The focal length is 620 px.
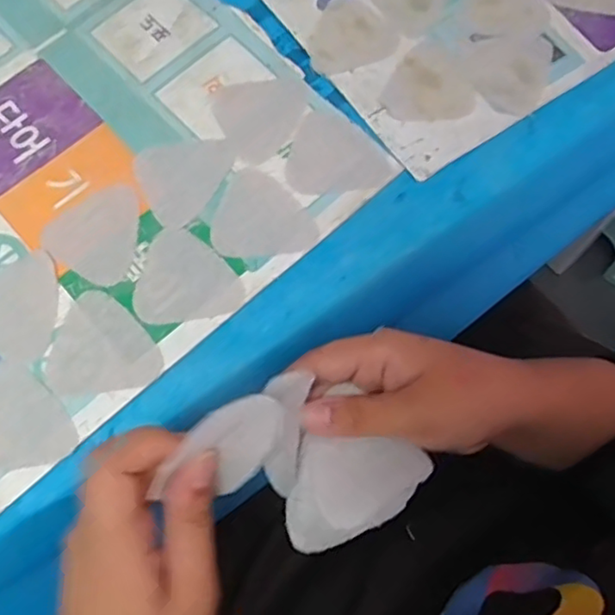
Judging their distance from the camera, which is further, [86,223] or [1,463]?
[86,223]

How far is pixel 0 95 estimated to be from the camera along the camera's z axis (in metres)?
0.411

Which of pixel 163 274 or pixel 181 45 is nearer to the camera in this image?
pixel 163 274

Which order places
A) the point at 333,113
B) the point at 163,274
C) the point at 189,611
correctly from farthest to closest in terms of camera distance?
the point at 333,113, the point at 163,274, the point at 189,611

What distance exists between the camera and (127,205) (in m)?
0.380

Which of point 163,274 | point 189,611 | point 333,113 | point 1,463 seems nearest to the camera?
point 189,611

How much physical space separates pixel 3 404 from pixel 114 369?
6.1 cm

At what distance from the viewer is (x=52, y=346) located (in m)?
0.347

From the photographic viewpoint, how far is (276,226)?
1.221 feet

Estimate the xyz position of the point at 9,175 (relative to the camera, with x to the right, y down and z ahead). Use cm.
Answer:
(-18.5, -8.2, 38.8)

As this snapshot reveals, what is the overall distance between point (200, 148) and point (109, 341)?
13.5 cm

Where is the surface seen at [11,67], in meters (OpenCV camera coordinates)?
(-0.199, -0.161, 0.419)

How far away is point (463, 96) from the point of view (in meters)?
0.399

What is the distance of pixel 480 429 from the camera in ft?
0.983

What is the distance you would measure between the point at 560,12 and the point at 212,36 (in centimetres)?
23.6

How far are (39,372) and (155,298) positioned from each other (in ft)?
0.243

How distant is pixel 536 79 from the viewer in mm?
402

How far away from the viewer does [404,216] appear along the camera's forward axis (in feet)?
1.226

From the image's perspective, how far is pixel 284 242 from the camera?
1.206 feet

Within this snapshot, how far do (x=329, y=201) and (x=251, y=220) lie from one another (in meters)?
0.049

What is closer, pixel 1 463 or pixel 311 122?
pixel 1 463

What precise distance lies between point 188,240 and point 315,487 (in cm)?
16.5

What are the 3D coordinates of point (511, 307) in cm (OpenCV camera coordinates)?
(17.2, 0.0, 52.8)
